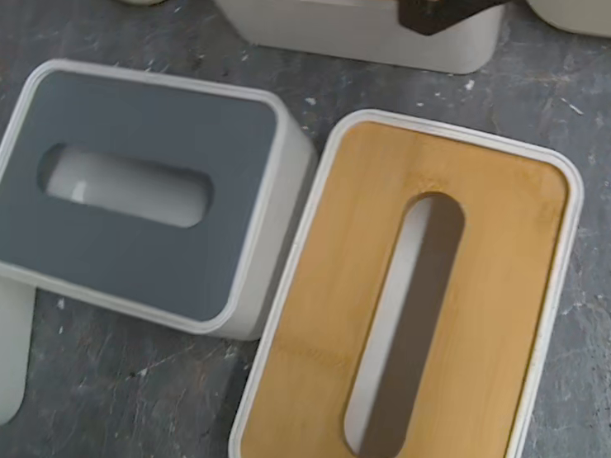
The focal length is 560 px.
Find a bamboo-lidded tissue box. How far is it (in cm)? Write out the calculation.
Location: (389, 396)
Endpoints: (273, 310), (538, 379)
Size in pixels = √((538 − 273)² + (379 − 310)²) = 274 px
Actual size ≈ 12.1 cm
Distance = focal length × actual size / size in pixels = 560 × 12.1 / 274 = 24.7 cm
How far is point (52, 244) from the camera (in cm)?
30.6
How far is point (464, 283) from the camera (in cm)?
24.6
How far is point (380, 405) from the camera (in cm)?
24.3
